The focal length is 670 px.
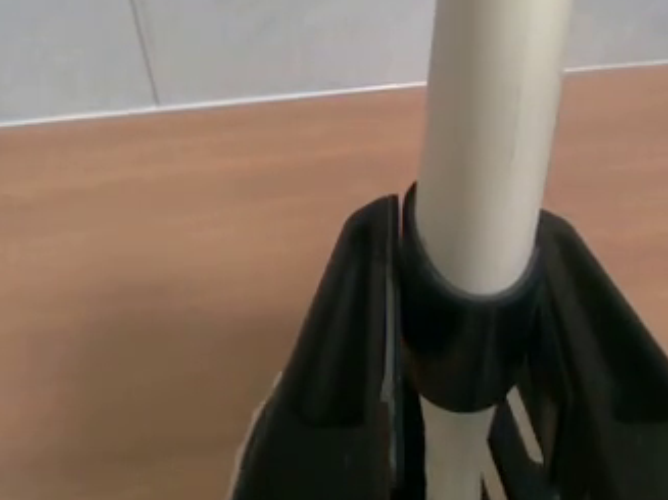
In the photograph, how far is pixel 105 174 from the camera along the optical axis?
1.808ft

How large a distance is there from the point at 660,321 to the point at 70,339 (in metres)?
0.400

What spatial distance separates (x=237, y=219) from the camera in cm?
51.9

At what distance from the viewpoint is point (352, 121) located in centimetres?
61.2

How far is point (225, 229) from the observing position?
1.679 ft

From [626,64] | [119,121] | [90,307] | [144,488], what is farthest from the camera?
[626,64]

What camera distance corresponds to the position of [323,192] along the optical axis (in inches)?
21.34

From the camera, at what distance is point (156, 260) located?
19.24 inches

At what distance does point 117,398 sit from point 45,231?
0.160 metres

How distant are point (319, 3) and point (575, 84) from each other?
276mm

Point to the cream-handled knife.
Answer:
[505, 64]

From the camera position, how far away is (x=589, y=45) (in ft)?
2.255

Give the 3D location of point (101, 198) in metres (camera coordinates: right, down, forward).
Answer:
(-0.175, -0.039, 0.532)

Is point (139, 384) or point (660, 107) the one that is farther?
point (660, 107)

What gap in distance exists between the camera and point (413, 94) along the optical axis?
2.110 ft

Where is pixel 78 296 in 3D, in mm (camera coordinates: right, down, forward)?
(-168, 31, 464)

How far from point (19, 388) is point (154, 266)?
116mm

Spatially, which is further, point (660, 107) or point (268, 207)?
point (660, 107)
